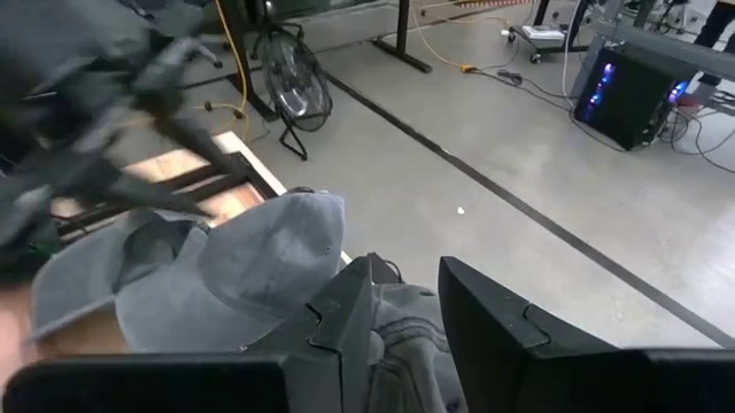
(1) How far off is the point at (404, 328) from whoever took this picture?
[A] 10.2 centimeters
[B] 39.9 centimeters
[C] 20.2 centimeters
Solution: [C]
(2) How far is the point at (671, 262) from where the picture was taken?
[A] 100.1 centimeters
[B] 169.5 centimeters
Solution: [B]
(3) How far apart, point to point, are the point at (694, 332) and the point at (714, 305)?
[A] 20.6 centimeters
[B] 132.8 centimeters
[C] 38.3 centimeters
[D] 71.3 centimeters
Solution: [A]
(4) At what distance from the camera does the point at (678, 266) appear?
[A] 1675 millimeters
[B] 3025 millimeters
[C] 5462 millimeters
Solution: [A]
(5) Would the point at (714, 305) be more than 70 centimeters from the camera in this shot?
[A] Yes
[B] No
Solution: [A]
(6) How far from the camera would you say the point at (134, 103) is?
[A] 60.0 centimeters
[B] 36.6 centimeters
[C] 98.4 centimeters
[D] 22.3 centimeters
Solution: [D]
